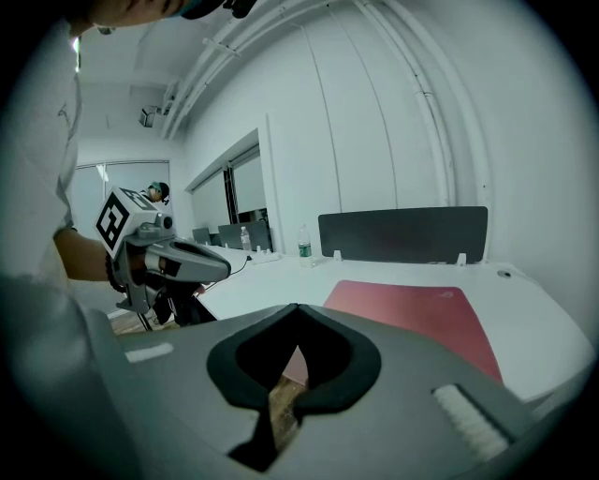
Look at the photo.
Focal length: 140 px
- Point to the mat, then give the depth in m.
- 420,310, 0.290 m
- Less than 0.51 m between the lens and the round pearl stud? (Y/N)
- This image doesn't seem to have a round pearl stud in it.
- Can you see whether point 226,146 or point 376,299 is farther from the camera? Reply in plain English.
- Looks like point 226,146.
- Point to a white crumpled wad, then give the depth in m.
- I don't see the white crumpled wad anywhere in the frame.
